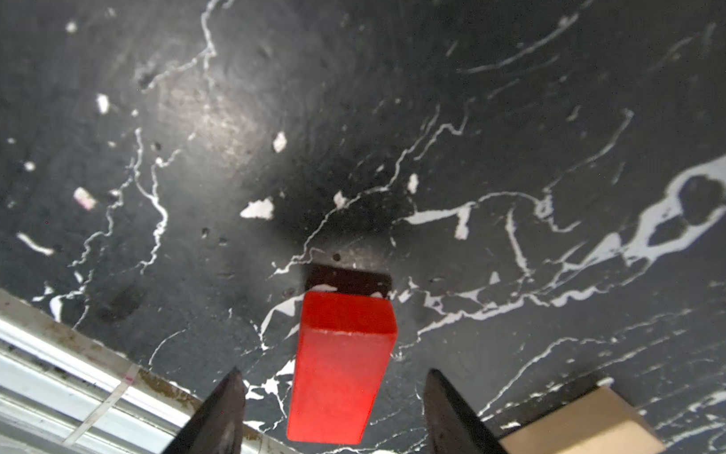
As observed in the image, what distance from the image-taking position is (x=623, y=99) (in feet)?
0.254

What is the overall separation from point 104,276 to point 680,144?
0.171 metres

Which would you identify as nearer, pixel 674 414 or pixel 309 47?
pixel 309 47

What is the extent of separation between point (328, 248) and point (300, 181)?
0.022 metres

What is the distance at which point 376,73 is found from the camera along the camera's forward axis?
0.227 feet

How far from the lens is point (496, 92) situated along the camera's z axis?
0.074m

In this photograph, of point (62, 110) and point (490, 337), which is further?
point (490, 337)

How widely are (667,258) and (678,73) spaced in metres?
0.055

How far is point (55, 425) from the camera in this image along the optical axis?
12.9 cm

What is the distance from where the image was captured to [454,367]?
0.125 meters

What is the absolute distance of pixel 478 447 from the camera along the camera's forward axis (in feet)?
0.224

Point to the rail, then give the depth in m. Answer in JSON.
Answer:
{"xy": [14, 351], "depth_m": 0.106}

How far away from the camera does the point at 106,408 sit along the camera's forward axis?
0.123 metres

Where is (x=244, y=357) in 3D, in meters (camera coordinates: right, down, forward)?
(-0.047, 0.047, 0.114)

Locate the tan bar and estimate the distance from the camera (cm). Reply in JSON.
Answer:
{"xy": [582, 425], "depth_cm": 13.4}

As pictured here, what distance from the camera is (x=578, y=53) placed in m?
0.071

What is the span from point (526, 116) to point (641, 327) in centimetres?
9.5

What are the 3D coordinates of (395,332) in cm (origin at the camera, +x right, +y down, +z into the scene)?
(0.9, 3.0, 9.3)

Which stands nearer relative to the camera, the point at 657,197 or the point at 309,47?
the point at 309,47

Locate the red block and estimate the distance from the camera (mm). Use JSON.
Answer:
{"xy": [341, 365], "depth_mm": 96}
